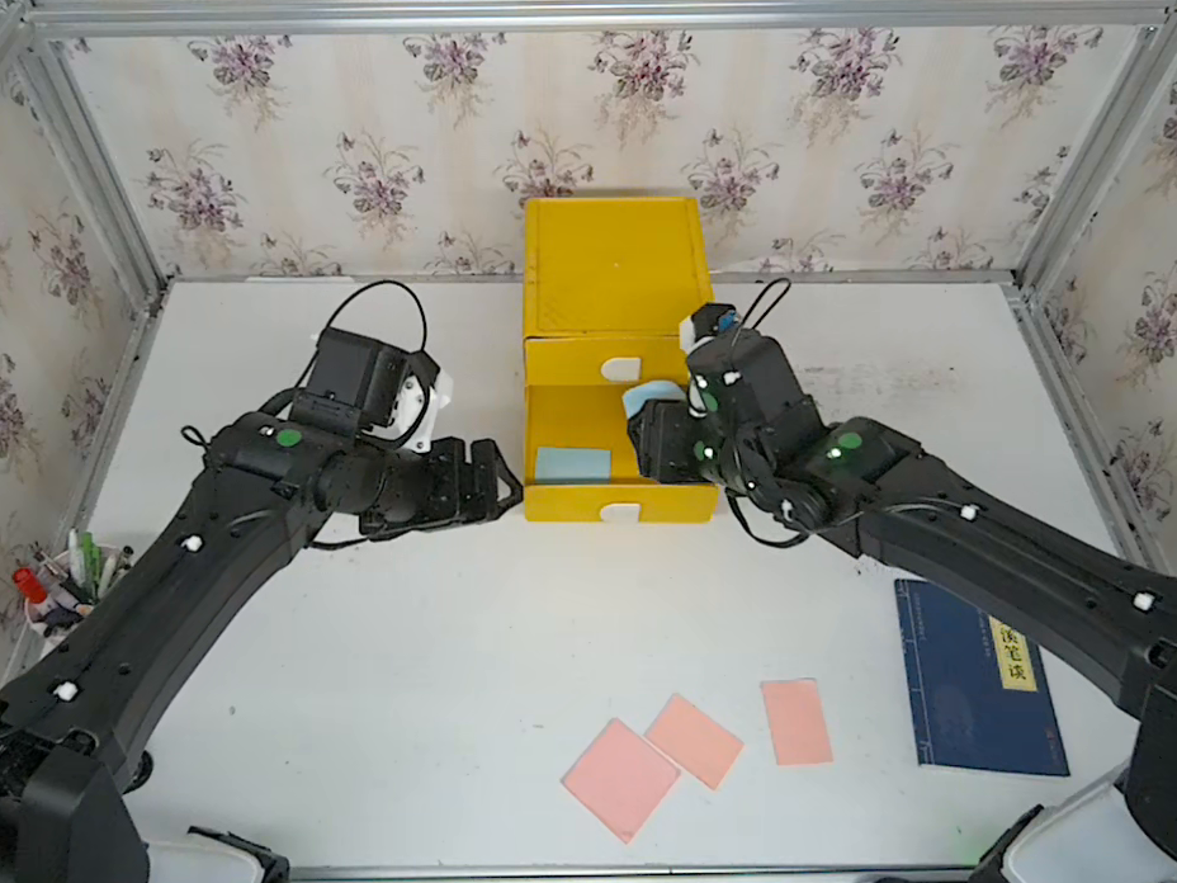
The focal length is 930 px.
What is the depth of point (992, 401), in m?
1.124
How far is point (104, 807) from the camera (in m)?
0.414
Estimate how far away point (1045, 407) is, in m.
1.119
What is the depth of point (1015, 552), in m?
0.516
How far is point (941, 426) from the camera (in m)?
1.098
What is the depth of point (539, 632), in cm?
93.2
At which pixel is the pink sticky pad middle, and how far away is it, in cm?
(686, 735), 86.6 cm
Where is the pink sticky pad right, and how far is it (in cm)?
(795, 716), 87.7 cm
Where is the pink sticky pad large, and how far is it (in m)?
(620, 777), 0.838 m
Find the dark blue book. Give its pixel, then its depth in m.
(967, 717), 0.860 m
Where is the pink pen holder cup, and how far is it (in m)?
(53, 588), 0.834 m
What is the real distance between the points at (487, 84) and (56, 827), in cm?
86.0
